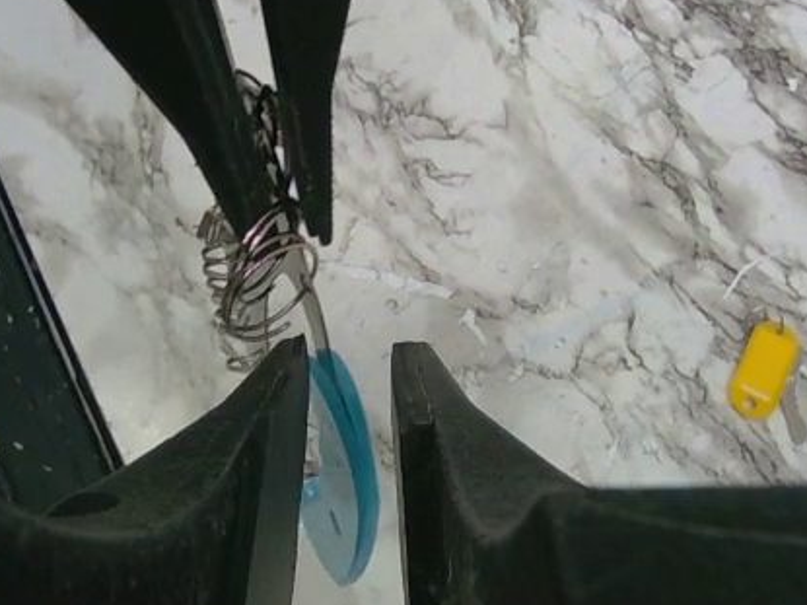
To keep the marble in the shot while discarding one half, right or left, which half goes?
=> Left
Which side of the marble would you tap to send it away from the middle of the picture, left or right?
=> Left
Suppose the picture is shown in a mirror. Does the small yellow key located at <767, 362> then appear on the left?
=> Yes
